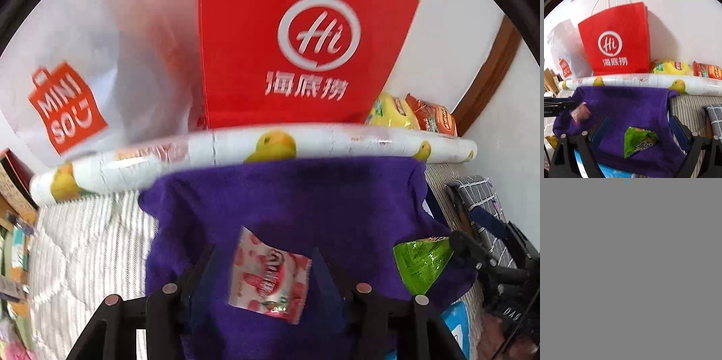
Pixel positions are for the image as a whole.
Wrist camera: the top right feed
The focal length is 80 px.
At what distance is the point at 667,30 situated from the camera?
0.244m

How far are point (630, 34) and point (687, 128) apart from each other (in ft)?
0.780

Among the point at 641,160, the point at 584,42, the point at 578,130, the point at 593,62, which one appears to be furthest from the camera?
the point at 593,62

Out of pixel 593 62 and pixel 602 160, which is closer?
pixel 602 160

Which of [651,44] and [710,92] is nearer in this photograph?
[710,92]

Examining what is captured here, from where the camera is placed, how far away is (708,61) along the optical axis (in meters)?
0.259

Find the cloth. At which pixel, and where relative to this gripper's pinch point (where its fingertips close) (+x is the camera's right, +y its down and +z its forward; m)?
(624, 104), offset (-0.036, 0.000, 0.111)

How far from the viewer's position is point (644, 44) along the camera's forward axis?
0.687 feet

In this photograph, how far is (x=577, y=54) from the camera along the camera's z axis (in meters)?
0.272

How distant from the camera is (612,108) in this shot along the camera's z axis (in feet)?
0.767

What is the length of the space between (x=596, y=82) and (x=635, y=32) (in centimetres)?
19.8

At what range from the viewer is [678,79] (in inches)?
8.10

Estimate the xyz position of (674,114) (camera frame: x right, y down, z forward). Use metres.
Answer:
(0.107, 0.067, 0.196)

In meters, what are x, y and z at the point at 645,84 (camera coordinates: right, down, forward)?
(0.035, -0.012, 0.229)

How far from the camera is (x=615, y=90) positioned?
255 mm

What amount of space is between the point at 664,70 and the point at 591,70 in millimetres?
304

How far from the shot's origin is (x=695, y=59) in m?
0.282

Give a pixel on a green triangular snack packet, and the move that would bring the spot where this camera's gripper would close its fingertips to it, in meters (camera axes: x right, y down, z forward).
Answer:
(638, 141), offset (-0.005, 0.037, -0.015)

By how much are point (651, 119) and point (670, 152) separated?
0.097m
